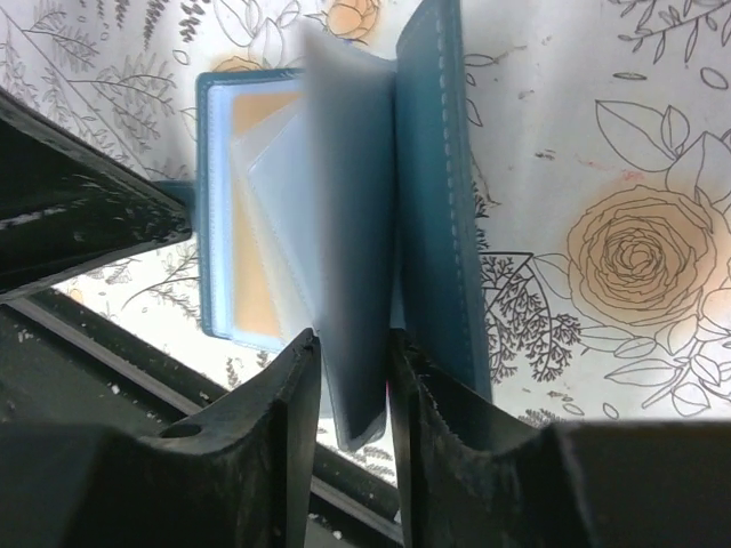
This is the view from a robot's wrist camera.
Operator: Please tell me the depth of point (x=703, y=399) as seen from the camera. Reply in plain English.
Robot: About 14 cm from the camera.
Operator: Please tell me the depth of point (x=714, y=222) as seen from the camera. Reply in plain English.
Robot: About 13 cm from the camera.
Operator: Please tell me the depth of point (x=151, y=300) as seen from the camera. Reply in plain English.
Robot: About 23 cm from the camera.
Operator: Please tell me the depth of point (x=403, y=383) as seen from the camera. Reply in plain English.
Robot: About 11 cm from the camera.
Operator: Please tell me the depth of point (x=691, y=259) as seen from the camera. Reply in plain English.
Robot: About 13 cm from the camera.
